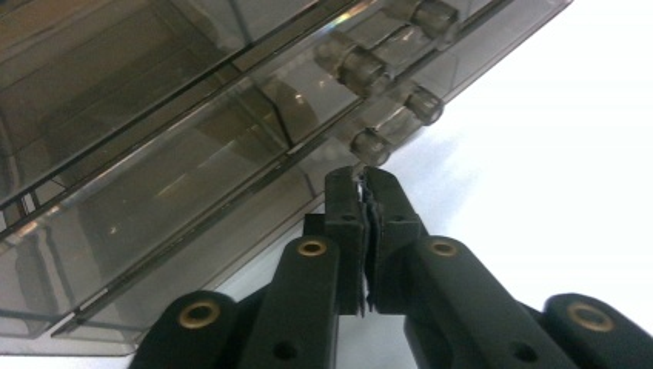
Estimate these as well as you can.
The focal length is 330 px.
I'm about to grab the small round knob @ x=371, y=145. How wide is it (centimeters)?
1.3
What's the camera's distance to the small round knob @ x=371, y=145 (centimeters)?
10.9
